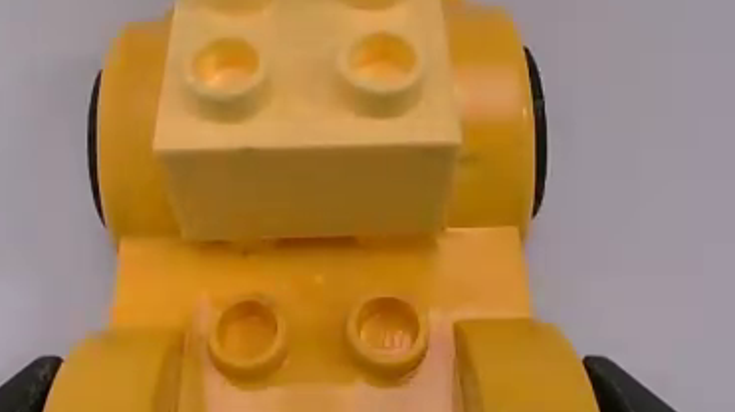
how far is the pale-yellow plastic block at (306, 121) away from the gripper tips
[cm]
That's about 3.7 cm.
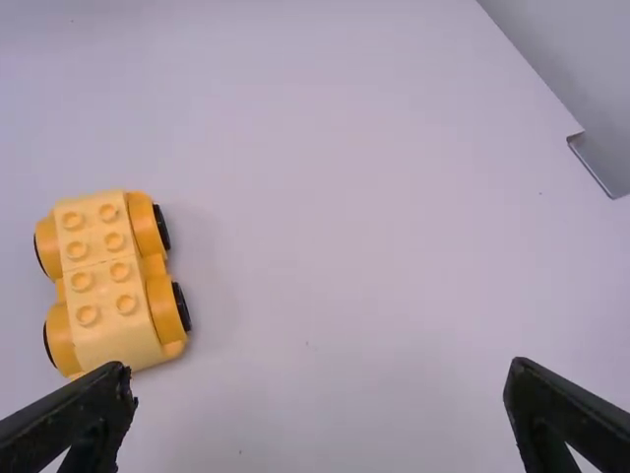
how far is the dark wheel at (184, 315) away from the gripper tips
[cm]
That's about 11.6 cm.
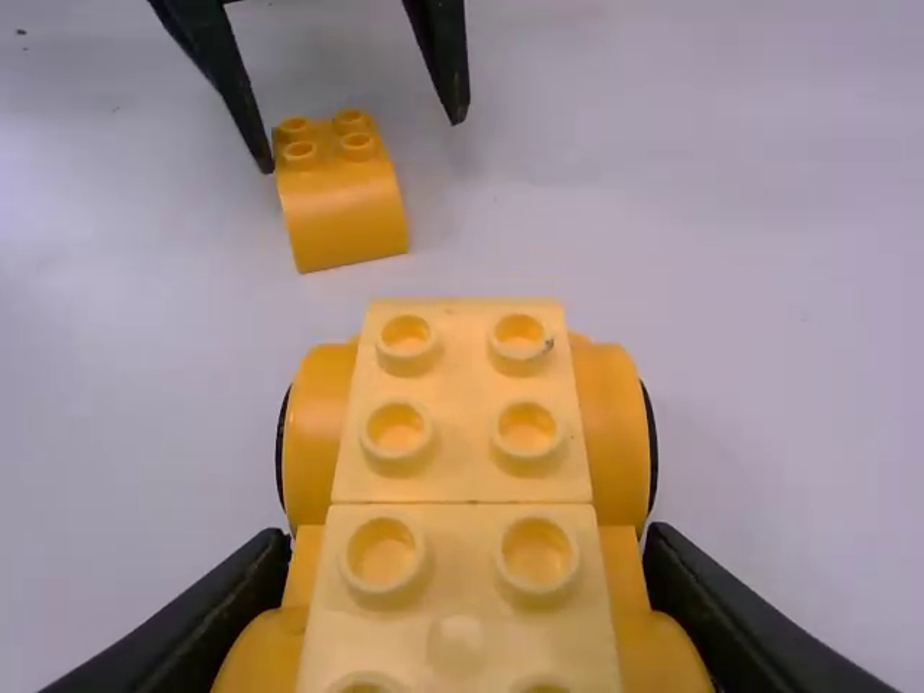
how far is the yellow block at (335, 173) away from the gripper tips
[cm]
That's about 10.9 cm.
